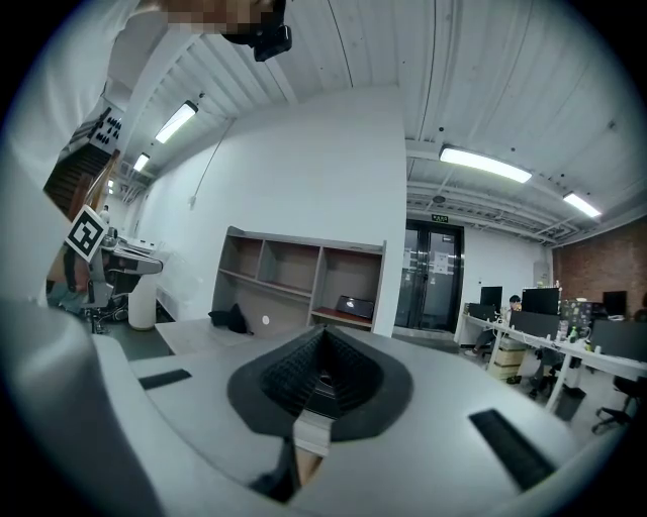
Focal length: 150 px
Question: How far into the scene is pixel (x=373, y=153), counting from the camera?
Answer: 79.9 cm

Question: If you measured from the camera, would pixel (x=211, y=175) or pixel (x=255, y=283) be closer?
Answer: Pixel (x=255, y=283)

Question: Compute the depth of pixel (x=266, y=288) in camera coordinates.
Answer: 82.0 cm

